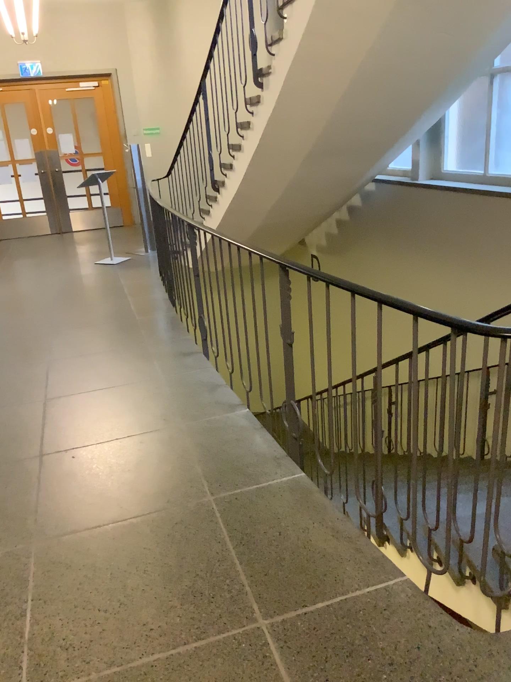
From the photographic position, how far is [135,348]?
13.3 feet

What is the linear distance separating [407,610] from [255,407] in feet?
4.45

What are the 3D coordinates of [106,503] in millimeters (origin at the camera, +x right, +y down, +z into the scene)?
(-609, 699, 2326)

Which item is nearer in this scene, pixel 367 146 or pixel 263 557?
pixel 263 557

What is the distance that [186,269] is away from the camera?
3945 mm

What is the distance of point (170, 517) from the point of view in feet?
7.29

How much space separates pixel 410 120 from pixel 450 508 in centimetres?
312

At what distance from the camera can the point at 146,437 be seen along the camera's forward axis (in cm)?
284

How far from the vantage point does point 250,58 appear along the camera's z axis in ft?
13.4

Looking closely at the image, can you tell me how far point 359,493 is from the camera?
3.47m

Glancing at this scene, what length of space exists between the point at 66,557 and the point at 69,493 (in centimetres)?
41

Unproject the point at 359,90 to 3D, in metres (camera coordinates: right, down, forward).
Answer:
(0.69, -1.60, 3.73)

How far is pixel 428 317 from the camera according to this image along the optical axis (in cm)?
178

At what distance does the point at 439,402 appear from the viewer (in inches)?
81.9

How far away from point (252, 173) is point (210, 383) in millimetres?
2313

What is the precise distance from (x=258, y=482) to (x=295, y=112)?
8.95 feet

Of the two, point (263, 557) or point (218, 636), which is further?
point (263, 557)

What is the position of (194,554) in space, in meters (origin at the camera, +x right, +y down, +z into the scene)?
(-0.21, 0.78, 2.01)

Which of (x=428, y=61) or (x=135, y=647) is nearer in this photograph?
(x=135, y=647)

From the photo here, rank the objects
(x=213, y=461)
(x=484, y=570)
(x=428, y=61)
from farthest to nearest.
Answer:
(x=428, y=61)
(x=213, y=461)
(x=484, y=570)

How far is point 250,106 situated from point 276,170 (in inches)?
24.6

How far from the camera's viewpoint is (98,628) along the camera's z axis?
173 cm

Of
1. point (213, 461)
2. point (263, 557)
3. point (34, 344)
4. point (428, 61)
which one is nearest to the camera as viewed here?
point (263, 557)
